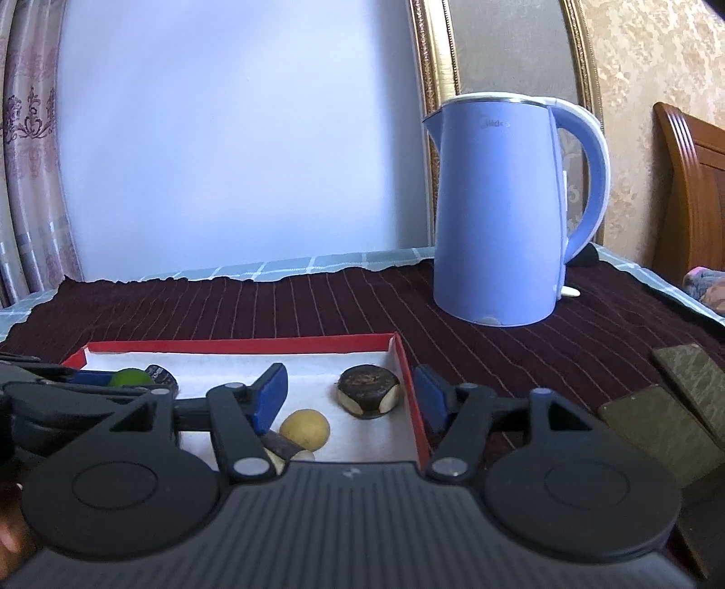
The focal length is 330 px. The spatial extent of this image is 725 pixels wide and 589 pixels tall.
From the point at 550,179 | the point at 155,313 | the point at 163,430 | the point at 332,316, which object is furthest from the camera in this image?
the point at 155,313

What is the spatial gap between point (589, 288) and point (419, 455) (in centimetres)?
35.3

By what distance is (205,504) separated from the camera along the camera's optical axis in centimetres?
4.4

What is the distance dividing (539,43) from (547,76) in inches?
3.17

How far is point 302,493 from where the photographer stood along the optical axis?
1.96 inches

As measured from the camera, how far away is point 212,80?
70.6 cm

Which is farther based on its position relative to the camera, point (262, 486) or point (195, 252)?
point (195, 252)

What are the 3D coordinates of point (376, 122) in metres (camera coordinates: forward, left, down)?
(0.710, -0.058, -0.378)

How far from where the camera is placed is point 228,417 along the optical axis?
0.075m

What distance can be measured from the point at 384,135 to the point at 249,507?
78.2 cm

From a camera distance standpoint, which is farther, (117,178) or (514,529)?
(117,178)

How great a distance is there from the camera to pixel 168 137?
77.1cm

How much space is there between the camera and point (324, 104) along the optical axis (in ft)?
2.327

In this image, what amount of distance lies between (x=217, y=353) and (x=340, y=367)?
0.105 meters

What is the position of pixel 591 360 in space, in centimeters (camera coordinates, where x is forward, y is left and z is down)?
(23.8, -21.1, 6.4)

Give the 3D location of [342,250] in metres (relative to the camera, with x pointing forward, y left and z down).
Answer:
(0.840, 0.021, -0.093)

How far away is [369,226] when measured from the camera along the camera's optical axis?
0.807m

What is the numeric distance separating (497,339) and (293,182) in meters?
0.640

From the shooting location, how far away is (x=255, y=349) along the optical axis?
26.8 cm

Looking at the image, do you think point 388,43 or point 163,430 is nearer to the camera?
point 163,430

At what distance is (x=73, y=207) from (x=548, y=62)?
1.476 m

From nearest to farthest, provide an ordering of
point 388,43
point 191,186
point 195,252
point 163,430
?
point 163,430 < point 388,43 < point 191,186 < point 195,252

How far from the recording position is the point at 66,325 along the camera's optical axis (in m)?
0.399
